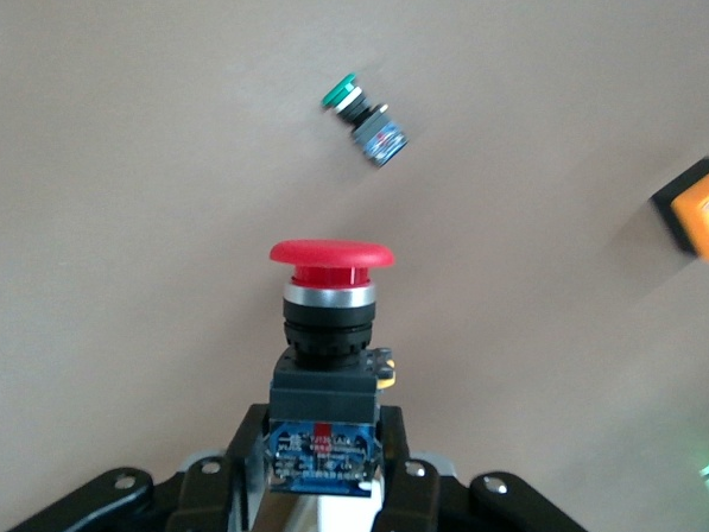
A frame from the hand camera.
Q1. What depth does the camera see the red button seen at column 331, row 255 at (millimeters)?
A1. 137 mm

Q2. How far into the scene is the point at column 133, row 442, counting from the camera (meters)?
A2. 0.488 m

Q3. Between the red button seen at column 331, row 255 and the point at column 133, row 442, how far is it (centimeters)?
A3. 46.1 cm

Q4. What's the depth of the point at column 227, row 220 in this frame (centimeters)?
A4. 43.9 cm

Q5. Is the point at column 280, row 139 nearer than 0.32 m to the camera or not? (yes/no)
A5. No

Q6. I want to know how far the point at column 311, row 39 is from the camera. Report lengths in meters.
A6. 0.405 m

